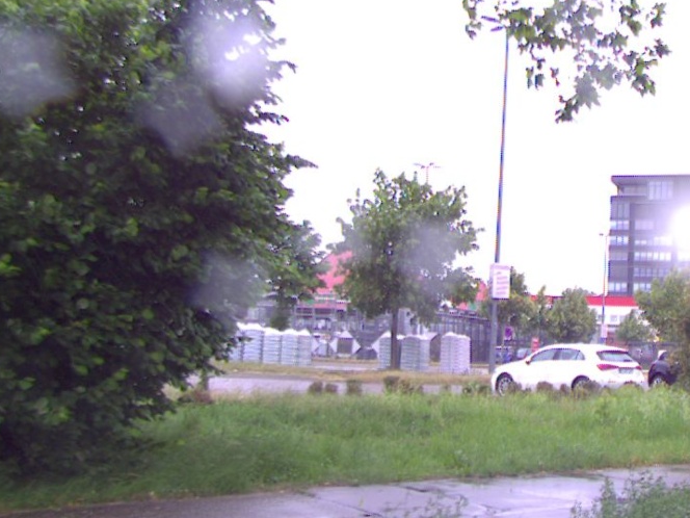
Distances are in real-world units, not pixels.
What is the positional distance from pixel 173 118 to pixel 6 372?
2.45 meters

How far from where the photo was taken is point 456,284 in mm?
38047

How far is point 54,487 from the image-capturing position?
936cm

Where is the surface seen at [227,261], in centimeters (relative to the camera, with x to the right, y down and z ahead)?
(-112, 4, 1066)

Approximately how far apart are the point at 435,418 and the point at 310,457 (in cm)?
466

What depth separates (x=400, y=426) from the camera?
14969 mm

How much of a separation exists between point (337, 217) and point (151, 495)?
2766cm

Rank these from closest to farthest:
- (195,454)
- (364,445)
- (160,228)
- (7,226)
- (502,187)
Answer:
(7,226) < (160,228) < (195,454) < (364,445) < (502,187)

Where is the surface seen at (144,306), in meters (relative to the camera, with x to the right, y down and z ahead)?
(-1.71, 0.42, 9.55)

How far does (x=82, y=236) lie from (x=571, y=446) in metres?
6.40

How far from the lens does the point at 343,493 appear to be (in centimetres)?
970

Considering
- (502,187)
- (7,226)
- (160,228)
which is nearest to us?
(7,226)

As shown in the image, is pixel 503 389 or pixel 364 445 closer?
pixel 364 445

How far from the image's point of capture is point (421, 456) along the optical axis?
13.1 metres

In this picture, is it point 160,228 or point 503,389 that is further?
point 503,389

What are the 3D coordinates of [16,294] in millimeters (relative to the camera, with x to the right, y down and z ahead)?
(-2775, 333, 9552)

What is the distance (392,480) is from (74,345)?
3474 millimetres

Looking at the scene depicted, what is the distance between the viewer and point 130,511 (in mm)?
8674

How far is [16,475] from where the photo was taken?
9.89 meters

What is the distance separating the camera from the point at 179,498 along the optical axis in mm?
9437

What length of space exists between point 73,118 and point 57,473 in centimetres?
318

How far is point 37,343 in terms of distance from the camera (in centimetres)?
965

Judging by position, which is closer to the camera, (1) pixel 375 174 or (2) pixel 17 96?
(2) pixel 17 96
